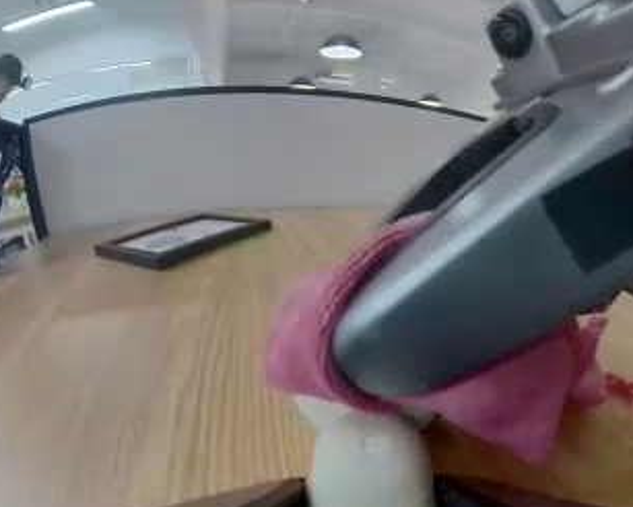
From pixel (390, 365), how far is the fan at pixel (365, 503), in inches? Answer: 2.0 inches.
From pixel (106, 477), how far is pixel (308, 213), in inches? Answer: 22.6 inches.
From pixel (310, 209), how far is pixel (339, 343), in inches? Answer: 25.0 inches.
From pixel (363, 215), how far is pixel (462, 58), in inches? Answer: 284.8 inches.
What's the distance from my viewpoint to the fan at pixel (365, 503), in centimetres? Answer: 7.0 centimetres.
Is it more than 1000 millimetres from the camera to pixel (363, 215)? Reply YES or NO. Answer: NO.
